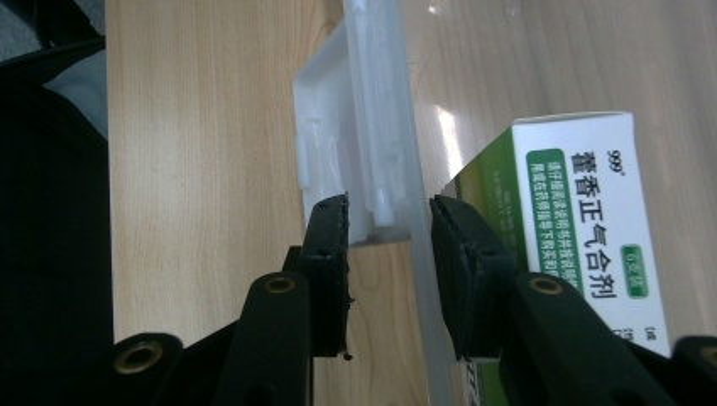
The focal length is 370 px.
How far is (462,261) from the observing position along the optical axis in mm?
73

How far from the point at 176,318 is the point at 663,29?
0.931ft

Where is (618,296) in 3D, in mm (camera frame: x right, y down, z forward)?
(57, 21, 80)

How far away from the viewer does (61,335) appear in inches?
8.77

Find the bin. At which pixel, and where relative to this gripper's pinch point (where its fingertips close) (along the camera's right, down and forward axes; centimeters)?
(384, 119), offset (-0.3, -2.3, -3.8)

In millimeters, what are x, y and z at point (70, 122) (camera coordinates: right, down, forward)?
(-221, -62, 281)

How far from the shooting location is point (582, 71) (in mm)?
185

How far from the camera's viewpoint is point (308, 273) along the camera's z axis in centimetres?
7.4

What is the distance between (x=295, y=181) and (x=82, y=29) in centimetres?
39.0

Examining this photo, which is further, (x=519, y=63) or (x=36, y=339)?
(x=36, y=339)

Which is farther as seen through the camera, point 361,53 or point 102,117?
point 102,117

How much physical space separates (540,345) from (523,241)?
3.4 cm

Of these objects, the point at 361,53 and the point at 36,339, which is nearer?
the point at 361,53

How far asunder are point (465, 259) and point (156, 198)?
0.560 ft

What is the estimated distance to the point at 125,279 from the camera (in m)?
0.183

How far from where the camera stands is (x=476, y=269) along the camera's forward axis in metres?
0.069

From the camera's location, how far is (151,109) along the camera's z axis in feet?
0.643

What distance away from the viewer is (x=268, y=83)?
0.637ft
